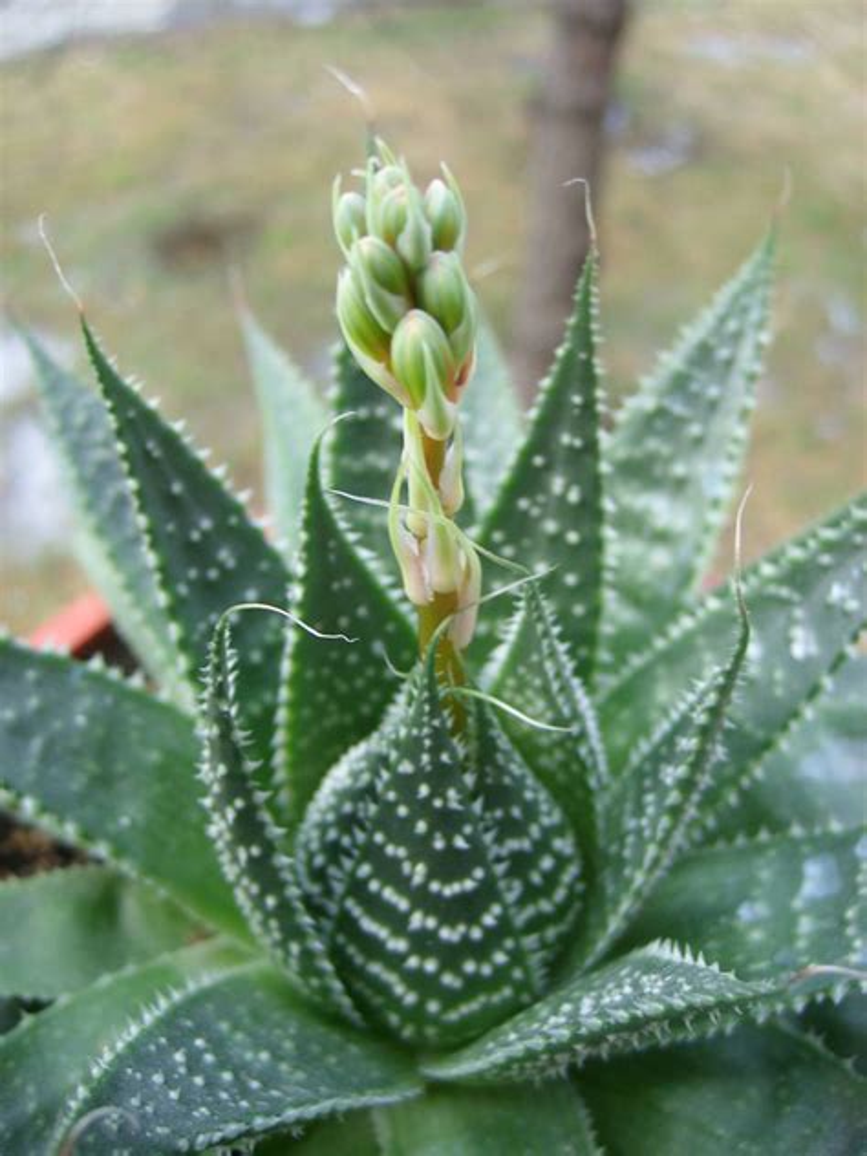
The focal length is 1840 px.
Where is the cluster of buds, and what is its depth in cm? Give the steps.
Position in the image: (414, 364)
Edge pixels: (381, 141), (454, 646)
Size in pixels = √((454 − 381)² + (646 − 141)²) = 510 px
Real size ≈ 5.4 cm
Distance = focal length × real size ÷ size in pixels = 1840 × 5.4 ÷ 510 = 19.5 cm
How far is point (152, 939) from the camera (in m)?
0.288
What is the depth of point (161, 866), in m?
0.268
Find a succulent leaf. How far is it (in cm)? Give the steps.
Position in the image: (198, 545)
Edge pixels: (85, 322), (267, 754)
Size in pixels = √((267 − 85)² + (754 − 322)²) = 469 px
Real size ≈ 6.7 cm
Distance = focal length × real size ÷ size in pixels = 1840 × 6.7 ÷ 469 = 26.3 cm
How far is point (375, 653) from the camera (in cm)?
26.2
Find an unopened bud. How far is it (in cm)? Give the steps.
Position in the image: (364, 333)
Edge pixels: (339, 275), (401, 403)
Size in pixels = √((401 − 339)² + (403 − 275)²) = 142 px
Real size ≈ 1.5 cm
Distance = focal length × real size ÷ size in pixels = 1840 × 1.5 ÷ 142 = 19.4 cm
